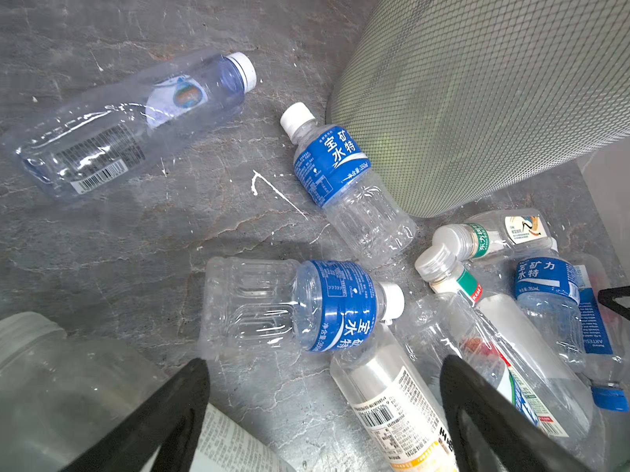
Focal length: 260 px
1. Of point column 267, row 313 and point column 473, row 223, which lies nearer to the camera? Reply in plain English.
Comparing point column 267, row 313 and point column 473, row 223, the smaller distance from the camera belongs to point column 267, row 313.
2. What distance separates the beige-labelled bottle seen at column 395, row 404 from the camera? A rough figure will do. Reply in plain English.
In camera coordinates, the beige-labelled bottle seen at column 395, row 404 has a depth of 7in.
3. Camera distance of the blue-labelled bottle seen at column 308, row 306? A rough figure will do. Reply in plain English.
The blue-labelled bottle seen at column 308, row 306 has a depth from the camera of 7in.
4. Point column 216, row 135 or point column 591, row 128: which one is farther away from the camera? Reply in plain English.
Between point column 216, row 135 and point column 591, row 128, the greater distance from the camera belongs to point column 216, row 135.
5. Which is farther from the spot the photo was taken from, point column 140, row 341 or point column 228, row 181? Reply in plain English.
Given point column 140, row 341 and point column 228, row 181, the farther one from the lens is point column 228, row 181.
